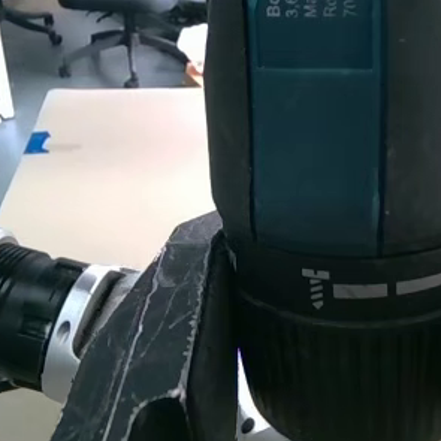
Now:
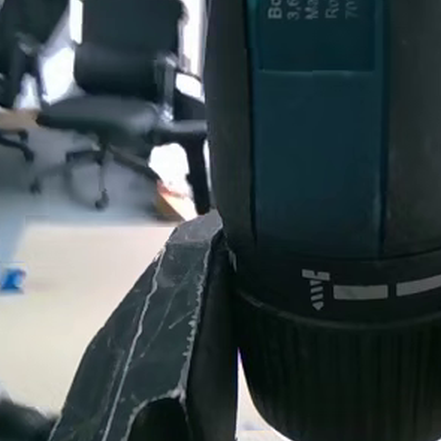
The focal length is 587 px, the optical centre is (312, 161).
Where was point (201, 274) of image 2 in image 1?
on the gripper
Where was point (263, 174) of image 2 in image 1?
on the gripper
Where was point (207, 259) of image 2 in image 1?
on the gripper
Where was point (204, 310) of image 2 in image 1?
on the gripper
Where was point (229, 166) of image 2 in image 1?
on the gripper
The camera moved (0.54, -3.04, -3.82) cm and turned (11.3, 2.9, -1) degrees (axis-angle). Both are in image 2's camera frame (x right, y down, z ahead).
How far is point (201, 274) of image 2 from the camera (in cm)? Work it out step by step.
Same point in image 1: it moves with the camera, so can't triangulate
Depth ~ 7.4 cm
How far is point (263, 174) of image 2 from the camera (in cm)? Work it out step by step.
Same point in image 1: it moves with the camera, so can't triangulate
Depth ~ 6.9 cm
